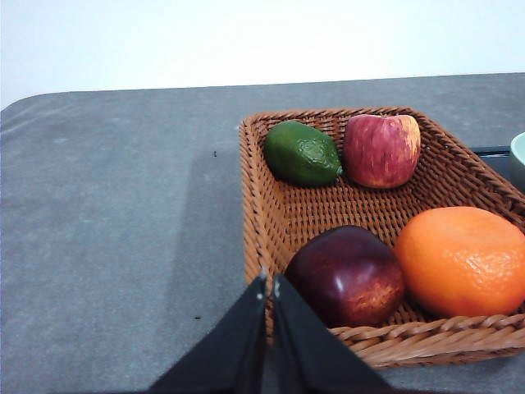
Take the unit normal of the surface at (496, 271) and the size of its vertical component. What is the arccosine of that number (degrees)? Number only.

37

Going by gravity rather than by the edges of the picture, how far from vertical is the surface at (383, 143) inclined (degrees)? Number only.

27

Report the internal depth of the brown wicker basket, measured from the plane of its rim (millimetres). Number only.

57

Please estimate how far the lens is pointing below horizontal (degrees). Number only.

33

